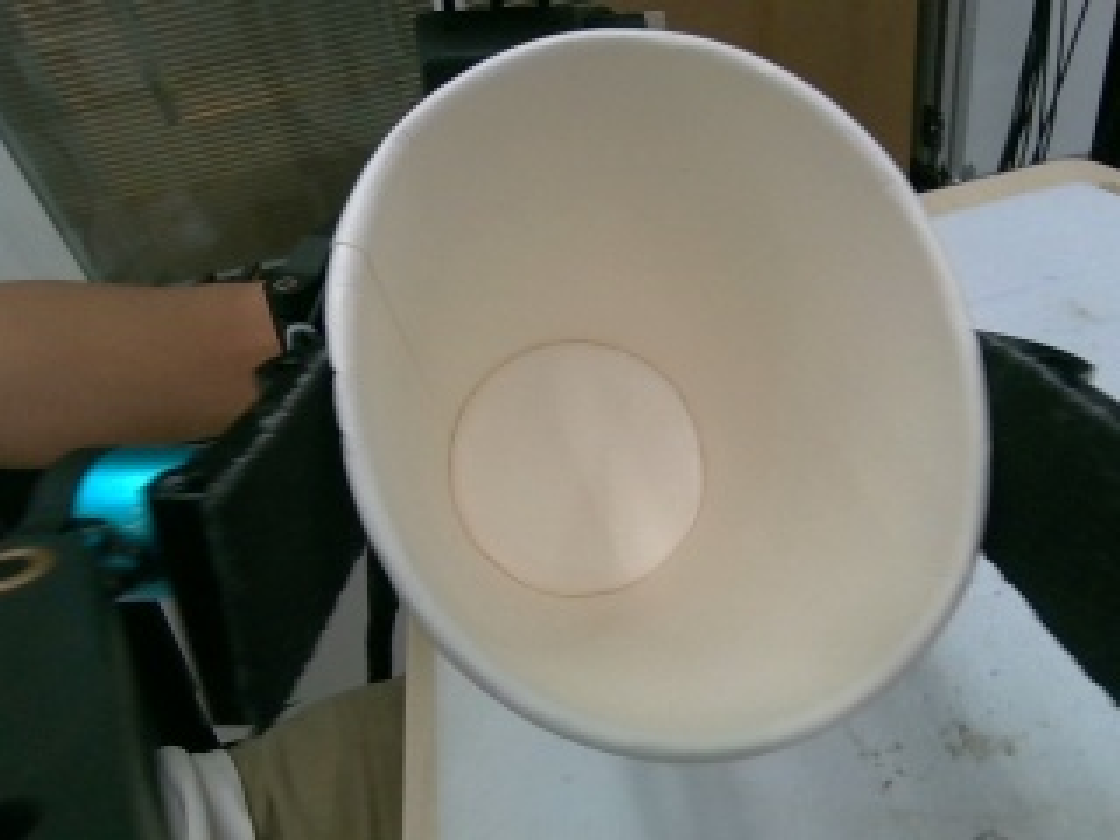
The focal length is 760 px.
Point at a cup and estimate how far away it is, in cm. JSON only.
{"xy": [579, 463], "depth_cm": 16.4}
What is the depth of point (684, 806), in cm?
24.2
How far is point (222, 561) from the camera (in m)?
0.068
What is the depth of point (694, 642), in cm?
11.6
